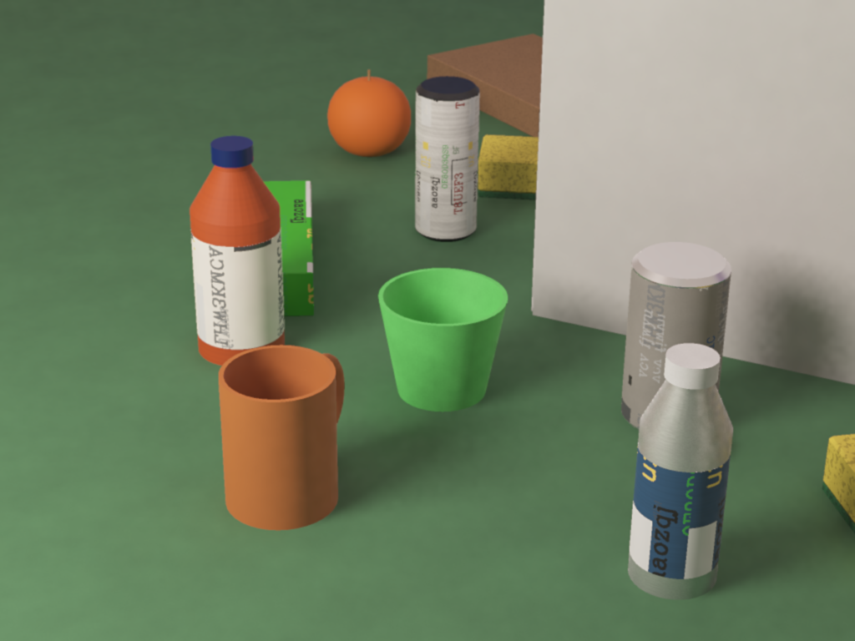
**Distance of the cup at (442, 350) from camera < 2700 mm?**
yes

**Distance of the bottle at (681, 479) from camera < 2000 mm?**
yes

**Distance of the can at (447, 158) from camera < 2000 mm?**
yes

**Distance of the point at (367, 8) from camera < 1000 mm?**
no

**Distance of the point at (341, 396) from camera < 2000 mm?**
yes

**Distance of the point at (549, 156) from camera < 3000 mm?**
yes

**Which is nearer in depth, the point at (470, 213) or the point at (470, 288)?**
The point at (470, 288) sits closer.

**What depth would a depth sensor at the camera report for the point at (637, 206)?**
That's 1202 mm.

